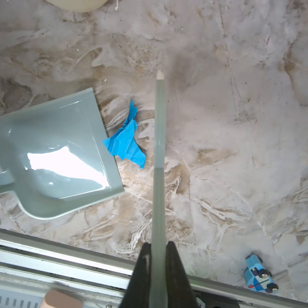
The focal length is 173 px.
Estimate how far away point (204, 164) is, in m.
0.243
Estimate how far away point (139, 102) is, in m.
0.214
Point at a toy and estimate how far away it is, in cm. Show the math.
Location: (259, 275)
Endpoints: (246, 284), (269, 271)
Size in pixels = sqrt((269 - 246)^2 + (284 - 271)^2) = 26 px
Real size ≈ 4.3 cm
Depth = focal length * real size / size in pixels = 173 * 4.3 / 26 = 28.6 cm
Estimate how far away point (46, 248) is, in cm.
26.4
